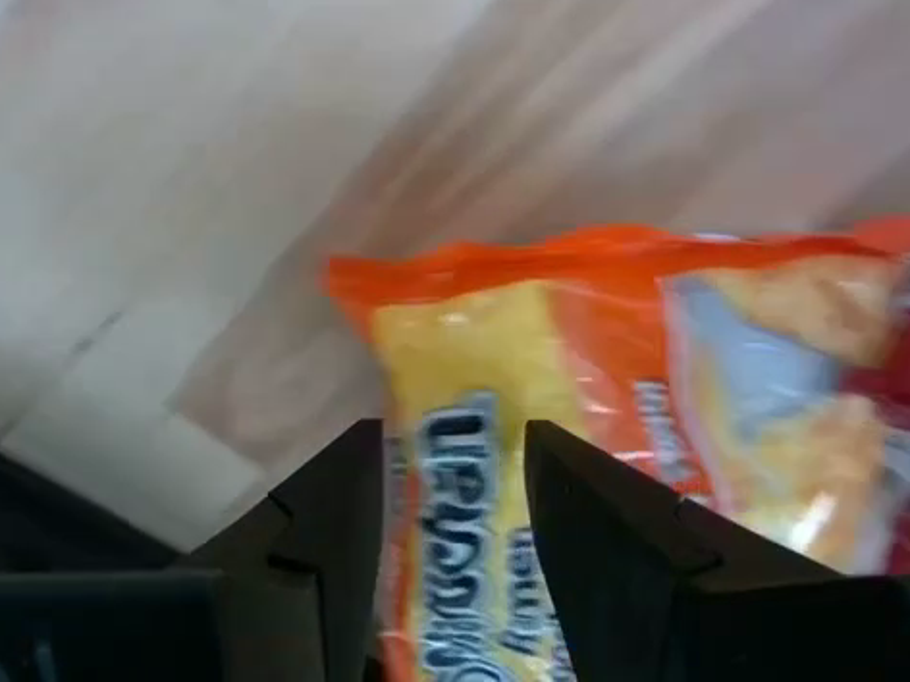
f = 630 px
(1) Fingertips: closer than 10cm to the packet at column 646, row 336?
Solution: yes
